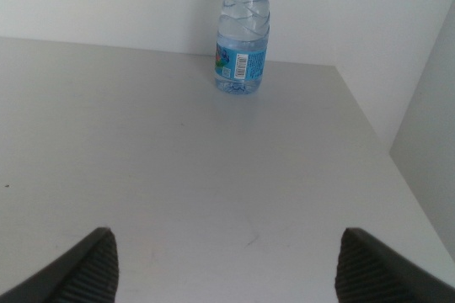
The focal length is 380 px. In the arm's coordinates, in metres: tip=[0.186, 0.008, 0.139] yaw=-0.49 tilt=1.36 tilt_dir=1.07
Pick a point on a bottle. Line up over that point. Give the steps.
Bottle: pixel (241, 50)
Spot straight below the gripper: below the picture
Error right in the picture ≈ 0.036 m
Error up in the picture ≈ 0.389 m
Picture right, in the arm's axes = (cos(yaw), sin(yaw)) = (cos(-0.49), sin(-0.49)) = (0.882, -0.471)
Picture up, in the arm's axes = (-sin(yaw), cos(yaw)) = (0.471, 0.882)
Move = error right × picture right + error up × picture up = 0.036 × (0.882, -0.471) + 0.389 × (0.471, 0.882) = (0.215, 0.326) m
Goal = tip + move = (0.186, 0.008) + (0.215, 0.326) = (0.401, 0.334) m
Distance to move = √(0.215² + 0.326²) = 0.391 m
Lined up already (within 0.02 m)? 0.391 ≥ 0.02, so no
